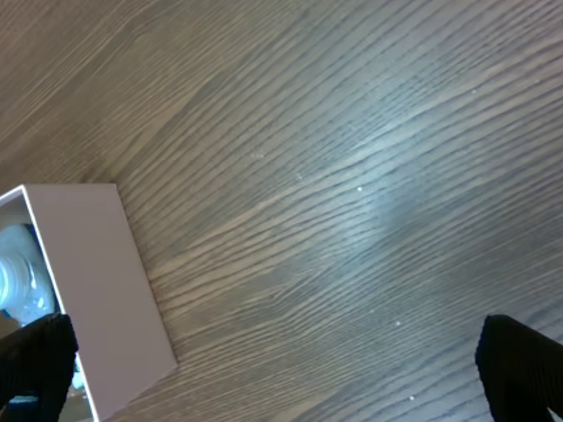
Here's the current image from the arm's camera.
the bottle offset from gripper (L/R): 192 mm to the left
the bottle along-axis distance ahead of gripper: 173 mm
